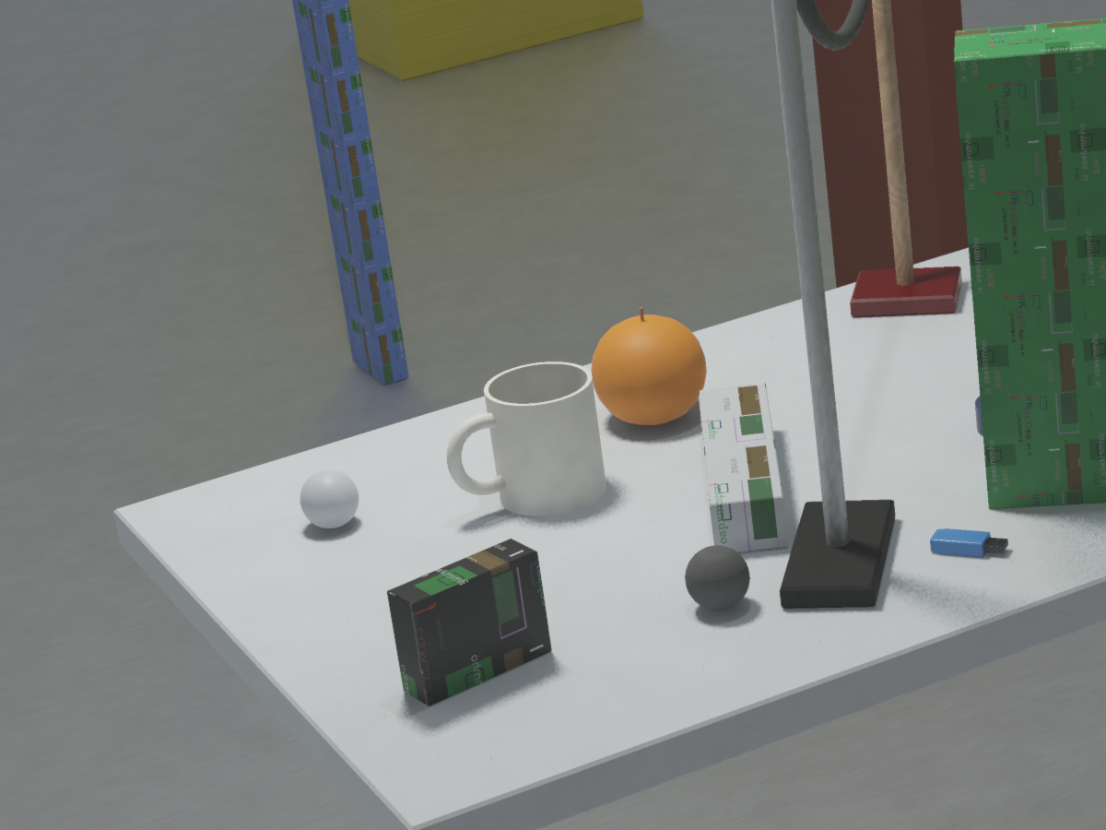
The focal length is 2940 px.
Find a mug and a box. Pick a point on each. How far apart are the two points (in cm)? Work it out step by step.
Mug: pixel (537, 440), depth ≈ 193.5 cm
Box: pixel (742, 468), depth ≈ 189.9 cm
Offset across the image ≈ 13.4 cm
Depth offset = 193.5 - 189.9 = 3.6 cm
Distance = sqrt(offset across the image^2 + depth offset^2) = sqrt(13.4^2 + 3.6^2) = 13.9 cm
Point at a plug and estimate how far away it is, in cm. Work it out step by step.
Position in the image: (966, 542)
Edges: (930, 540), (1006, 546)
Span in the image = sqrt((1006 - 930)^2 + (546 - 540)^2) = 76 px
Real span ≈ 4.7 cm
Depth = focal length * real span / span in the image = 2940 * 4.7 / 76 = 181.8 cm
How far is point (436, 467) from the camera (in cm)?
205.5
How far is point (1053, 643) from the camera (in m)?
2.952
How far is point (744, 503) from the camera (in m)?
1.855
